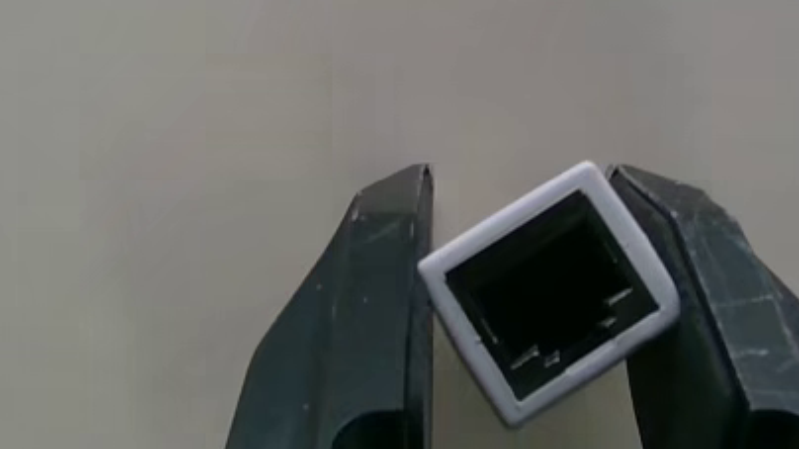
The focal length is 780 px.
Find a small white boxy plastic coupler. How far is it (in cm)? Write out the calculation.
Position in the image: (548, 291)
Endpoints: (459, 349), (641, 233)
Size in the image = √((641 − 459)² + (349 − 233)²) = 216 px
Real size ≈ 2.1 cm
Depth = focal length × real size / size in the image = 780 × 2.1 / 216 = 7.6 cm
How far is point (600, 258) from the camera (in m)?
0.077
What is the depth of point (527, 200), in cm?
7.9
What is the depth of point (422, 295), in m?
0.076
